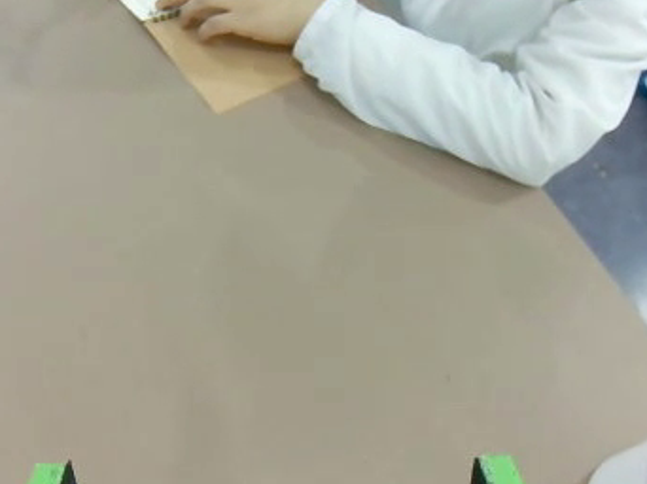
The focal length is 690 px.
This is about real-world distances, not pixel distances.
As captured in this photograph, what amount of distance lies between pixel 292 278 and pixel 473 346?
15.9cm

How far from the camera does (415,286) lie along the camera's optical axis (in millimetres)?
571

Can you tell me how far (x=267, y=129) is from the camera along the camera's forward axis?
24.55 inches

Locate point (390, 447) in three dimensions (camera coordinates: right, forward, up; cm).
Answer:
(5.1, 49.8, -15.3)

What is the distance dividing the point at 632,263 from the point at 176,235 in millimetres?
1561

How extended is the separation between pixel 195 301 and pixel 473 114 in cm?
29.2

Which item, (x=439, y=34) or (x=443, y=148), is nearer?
(x=443, y=148)

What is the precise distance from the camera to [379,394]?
1.699 ft

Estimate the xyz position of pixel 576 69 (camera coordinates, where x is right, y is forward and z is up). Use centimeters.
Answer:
(23.0, 58.5, 15.9)

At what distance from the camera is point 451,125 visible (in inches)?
24.00

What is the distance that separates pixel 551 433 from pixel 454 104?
0.294m

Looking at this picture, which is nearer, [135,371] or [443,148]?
[135,371]

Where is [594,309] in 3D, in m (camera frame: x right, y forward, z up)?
(0.249, 0.596, -0.059)

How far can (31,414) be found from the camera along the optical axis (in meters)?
0.457

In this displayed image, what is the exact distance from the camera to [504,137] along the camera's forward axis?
0.599 metres

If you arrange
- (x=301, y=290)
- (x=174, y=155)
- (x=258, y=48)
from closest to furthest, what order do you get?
(x=301, y=290) < (x=174, y=155) < (x=258, y=48)

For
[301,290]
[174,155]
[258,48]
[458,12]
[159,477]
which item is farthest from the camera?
[458,12]

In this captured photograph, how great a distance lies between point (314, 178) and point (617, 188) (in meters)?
1.563

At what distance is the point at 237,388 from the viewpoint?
19.65 inches

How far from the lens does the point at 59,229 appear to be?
53.6cm

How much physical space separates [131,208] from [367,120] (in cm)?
23.6

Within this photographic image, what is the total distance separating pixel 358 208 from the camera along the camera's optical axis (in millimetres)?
599
